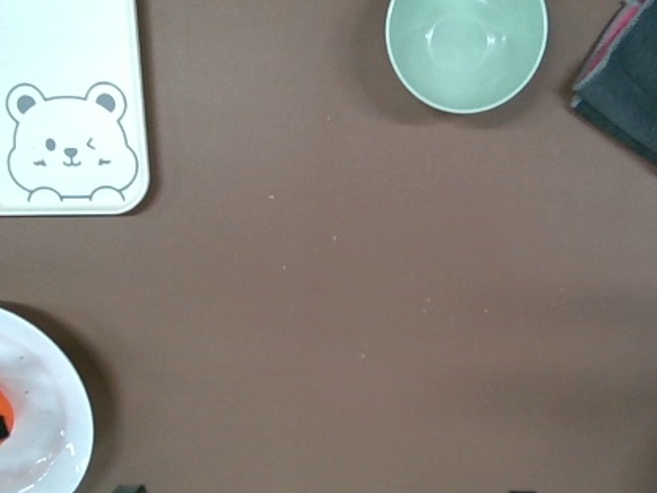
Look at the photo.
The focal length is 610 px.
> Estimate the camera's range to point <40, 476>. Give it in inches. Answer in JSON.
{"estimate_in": 23.2}
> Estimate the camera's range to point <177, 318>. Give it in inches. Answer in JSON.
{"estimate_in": 22.3}
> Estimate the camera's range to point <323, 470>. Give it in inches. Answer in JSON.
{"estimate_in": 22.7}
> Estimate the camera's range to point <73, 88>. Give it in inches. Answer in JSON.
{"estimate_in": 21.4}
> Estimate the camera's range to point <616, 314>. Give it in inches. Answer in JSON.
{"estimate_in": 20.7}
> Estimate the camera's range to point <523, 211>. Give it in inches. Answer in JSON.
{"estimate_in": 20.6}
